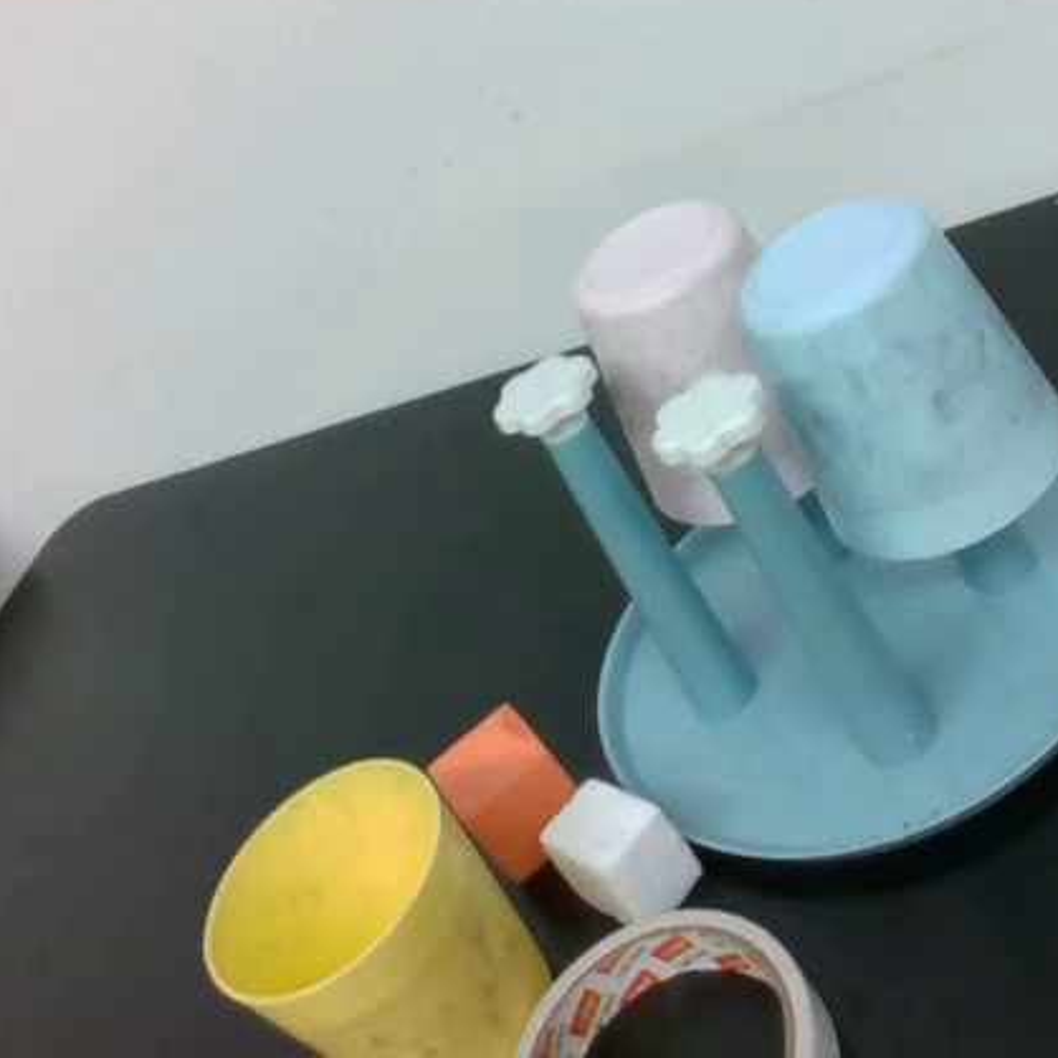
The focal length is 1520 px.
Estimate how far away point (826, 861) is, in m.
0.396
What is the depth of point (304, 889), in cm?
40.4
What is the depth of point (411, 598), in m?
0.588
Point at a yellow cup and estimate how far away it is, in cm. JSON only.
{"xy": [315, 904], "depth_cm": 40.5}
